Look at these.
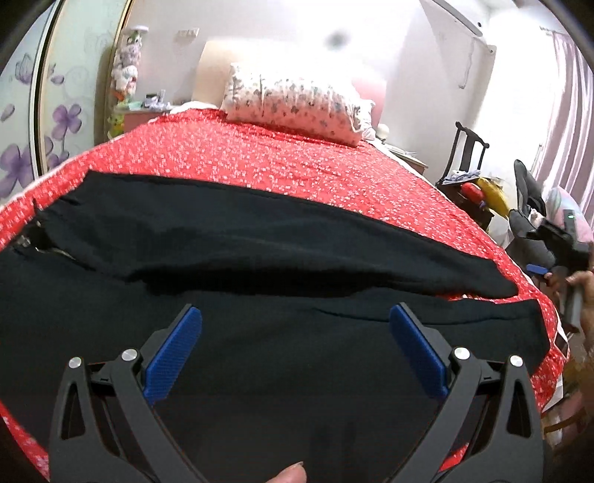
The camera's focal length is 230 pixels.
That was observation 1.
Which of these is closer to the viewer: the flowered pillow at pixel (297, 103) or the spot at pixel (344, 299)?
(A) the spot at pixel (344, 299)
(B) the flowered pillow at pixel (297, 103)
A
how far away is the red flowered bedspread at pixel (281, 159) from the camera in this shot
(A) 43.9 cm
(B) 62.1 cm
B
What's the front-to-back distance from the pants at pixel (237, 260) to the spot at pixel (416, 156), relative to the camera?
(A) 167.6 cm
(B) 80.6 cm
A
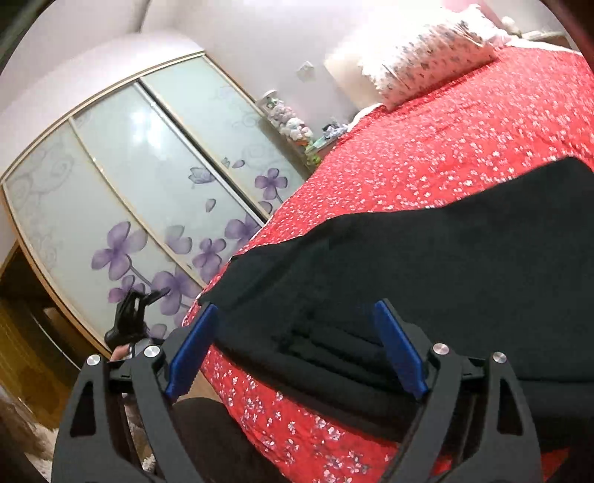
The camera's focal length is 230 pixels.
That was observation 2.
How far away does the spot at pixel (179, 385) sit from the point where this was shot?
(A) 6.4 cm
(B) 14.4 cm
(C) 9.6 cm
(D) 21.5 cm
A
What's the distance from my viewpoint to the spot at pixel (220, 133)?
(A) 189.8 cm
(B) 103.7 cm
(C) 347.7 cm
A
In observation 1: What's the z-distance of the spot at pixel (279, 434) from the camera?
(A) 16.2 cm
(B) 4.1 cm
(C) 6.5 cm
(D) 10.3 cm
D
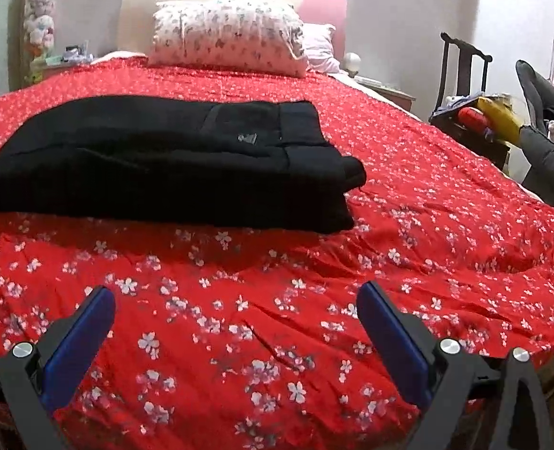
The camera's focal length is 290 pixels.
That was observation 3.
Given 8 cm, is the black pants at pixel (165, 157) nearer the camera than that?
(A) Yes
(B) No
B
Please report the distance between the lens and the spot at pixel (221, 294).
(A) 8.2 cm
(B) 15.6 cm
B
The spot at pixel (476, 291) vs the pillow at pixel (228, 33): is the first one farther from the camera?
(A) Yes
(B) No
B
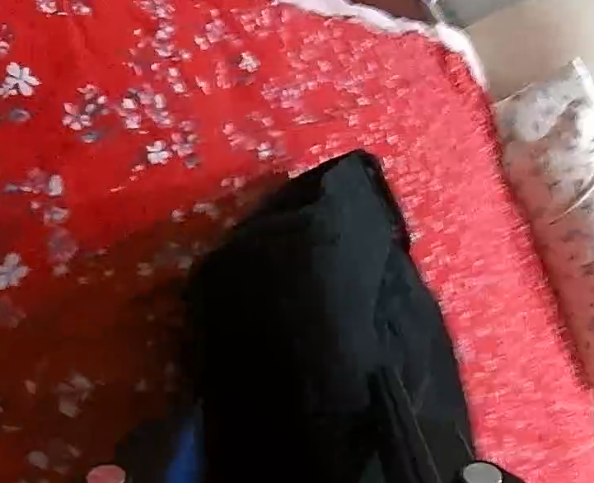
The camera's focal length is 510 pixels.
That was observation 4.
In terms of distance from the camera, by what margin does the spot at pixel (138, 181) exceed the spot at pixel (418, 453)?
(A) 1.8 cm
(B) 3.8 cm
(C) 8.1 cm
C
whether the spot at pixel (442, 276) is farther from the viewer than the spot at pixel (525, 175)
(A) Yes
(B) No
B
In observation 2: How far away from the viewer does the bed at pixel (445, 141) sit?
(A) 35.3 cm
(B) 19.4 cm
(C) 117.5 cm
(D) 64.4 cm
A
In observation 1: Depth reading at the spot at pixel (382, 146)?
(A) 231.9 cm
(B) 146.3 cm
B
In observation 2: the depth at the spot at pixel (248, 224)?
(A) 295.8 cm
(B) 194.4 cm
B
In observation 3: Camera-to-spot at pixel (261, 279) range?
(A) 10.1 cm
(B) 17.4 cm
B
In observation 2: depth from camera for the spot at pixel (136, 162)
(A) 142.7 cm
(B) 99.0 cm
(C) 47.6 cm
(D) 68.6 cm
A
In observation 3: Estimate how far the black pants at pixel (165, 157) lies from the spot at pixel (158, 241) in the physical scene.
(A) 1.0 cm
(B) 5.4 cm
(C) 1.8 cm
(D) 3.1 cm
B
